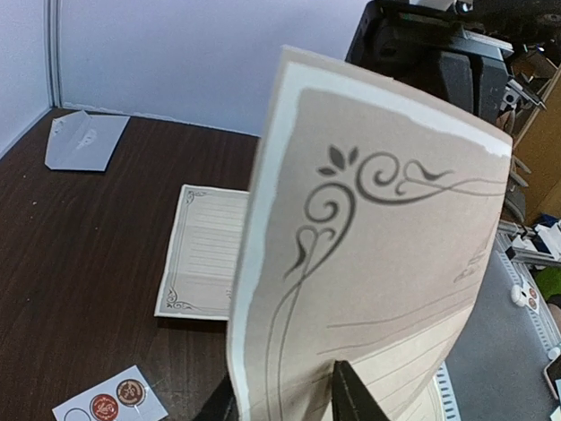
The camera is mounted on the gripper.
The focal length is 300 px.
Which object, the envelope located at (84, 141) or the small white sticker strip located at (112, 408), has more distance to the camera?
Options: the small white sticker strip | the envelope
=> the envelope
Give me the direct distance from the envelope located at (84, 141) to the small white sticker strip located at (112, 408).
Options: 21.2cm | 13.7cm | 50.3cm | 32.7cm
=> 50.3cm
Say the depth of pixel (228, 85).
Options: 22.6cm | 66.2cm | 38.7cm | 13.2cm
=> 66.2cm
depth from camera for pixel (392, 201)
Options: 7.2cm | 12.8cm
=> 7.2cm
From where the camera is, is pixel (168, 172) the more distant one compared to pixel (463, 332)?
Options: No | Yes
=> Yes
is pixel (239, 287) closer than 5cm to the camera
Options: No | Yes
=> No
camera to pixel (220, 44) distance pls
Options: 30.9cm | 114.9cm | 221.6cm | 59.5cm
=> 59.5cm
